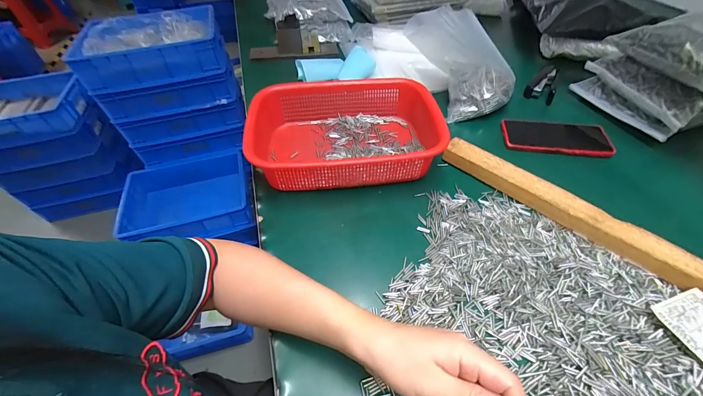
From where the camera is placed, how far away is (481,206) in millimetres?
432

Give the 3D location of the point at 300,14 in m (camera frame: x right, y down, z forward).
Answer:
(-0.126, -0.448, 0.744)

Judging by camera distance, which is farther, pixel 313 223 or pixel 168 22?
pixel 168 22

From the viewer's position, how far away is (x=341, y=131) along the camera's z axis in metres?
0.534

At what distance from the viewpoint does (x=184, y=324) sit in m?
0.302

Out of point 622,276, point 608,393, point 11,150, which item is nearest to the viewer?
point 608,393

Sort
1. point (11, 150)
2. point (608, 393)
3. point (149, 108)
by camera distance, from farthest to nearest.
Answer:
point (11, 150) → point (149, 108) → point (608, 393)

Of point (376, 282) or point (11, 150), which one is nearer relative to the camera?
point (376, 282)

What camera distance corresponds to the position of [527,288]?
343 millimetres

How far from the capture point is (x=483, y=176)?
0.457 meters

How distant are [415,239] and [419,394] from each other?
20.4 cm

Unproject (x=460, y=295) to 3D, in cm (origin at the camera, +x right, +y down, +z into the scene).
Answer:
(12.5, 11.1, 34.8)

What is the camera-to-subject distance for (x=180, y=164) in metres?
1.162

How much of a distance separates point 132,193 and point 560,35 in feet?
4.567

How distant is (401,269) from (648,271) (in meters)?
0.286

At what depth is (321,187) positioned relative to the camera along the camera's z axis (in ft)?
1.466

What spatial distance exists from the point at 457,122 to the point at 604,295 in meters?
0.355

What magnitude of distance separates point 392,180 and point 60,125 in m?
1.294

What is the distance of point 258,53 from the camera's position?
72.6 cm

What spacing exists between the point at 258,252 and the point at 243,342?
840 millimetres

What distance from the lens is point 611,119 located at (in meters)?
0.566

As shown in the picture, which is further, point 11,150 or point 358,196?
point 11,150

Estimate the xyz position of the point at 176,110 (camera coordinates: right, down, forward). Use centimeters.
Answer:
(-57.9, -28.9, 100.6)
